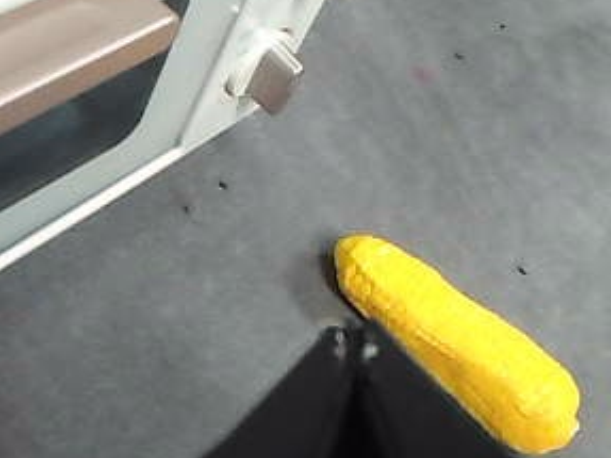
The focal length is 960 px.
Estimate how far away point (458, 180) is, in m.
0.533
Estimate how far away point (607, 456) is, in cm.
46.6
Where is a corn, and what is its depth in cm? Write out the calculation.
Location: (454, 341)
Endpoints: (347, 237), (571, 440)
Size in pixels = sqrt((571 - 347)^2 + (440 - 237)^2) = 302 px
True size: about 13.4 cm
Distance from the camera = focal length * true size / size in pixels = 960 * 13.4 / 302 = 42.6 cm
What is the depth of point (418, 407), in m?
0.101
